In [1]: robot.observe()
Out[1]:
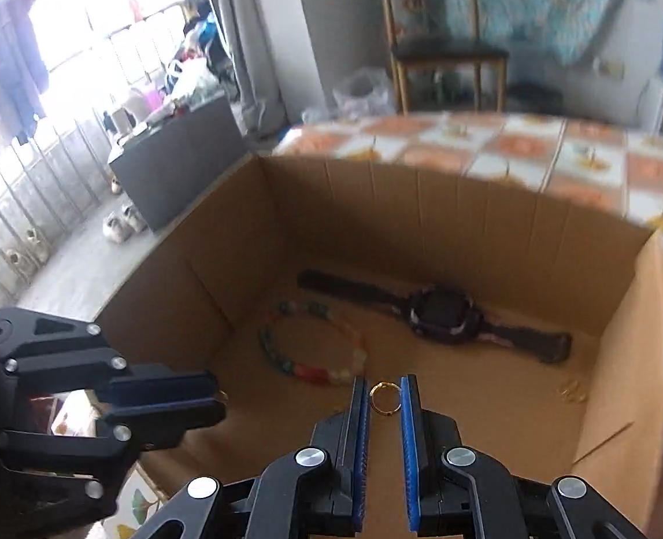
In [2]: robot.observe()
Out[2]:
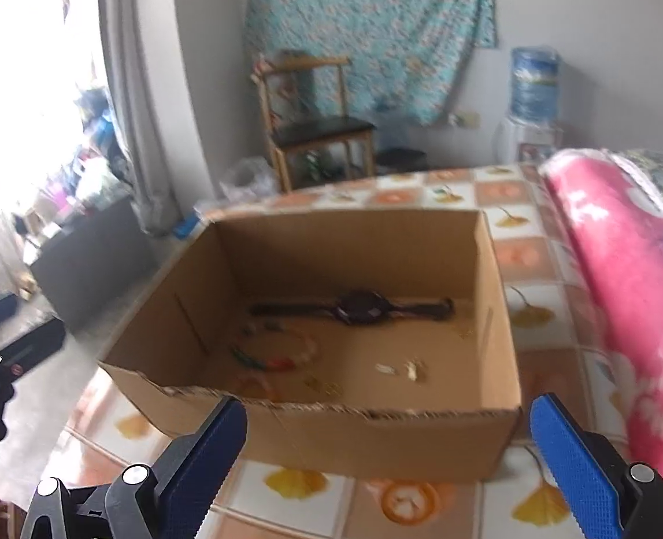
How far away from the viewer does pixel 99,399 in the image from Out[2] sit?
about 33.8 centimeters
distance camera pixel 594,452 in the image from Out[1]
about 12.8 centimeters
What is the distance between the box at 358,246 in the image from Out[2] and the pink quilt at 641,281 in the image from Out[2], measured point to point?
about 33.5 centimeters
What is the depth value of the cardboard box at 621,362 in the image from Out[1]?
about 14.1 centimeters
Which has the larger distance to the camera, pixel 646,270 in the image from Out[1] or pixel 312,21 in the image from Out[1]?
pixel 312,21 in the image from Out[1]
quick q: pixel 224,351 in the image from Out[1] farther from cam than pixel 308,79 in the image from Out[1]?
no
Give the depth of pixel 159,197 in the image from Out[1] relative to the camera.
about 133.7 centimeters
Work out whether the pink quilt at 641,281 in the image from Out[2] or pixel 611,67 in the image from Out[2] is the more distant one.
pixel 611,67 in the image from Out[2]
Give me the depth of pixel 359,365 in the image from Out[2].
about 32.2 centimeters
